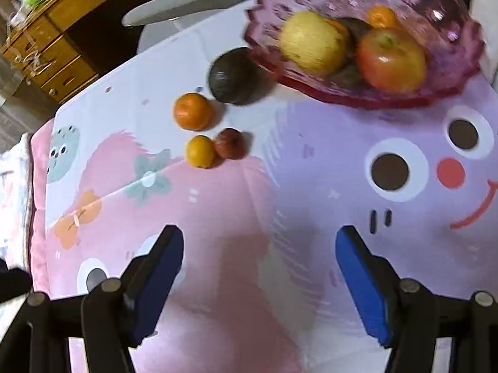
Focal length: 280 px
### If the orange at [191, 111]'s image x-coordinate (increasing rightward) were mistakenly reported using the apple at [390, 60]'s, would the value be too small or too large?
too large

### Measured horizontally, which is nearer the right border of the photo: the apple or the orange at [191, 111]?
the apple

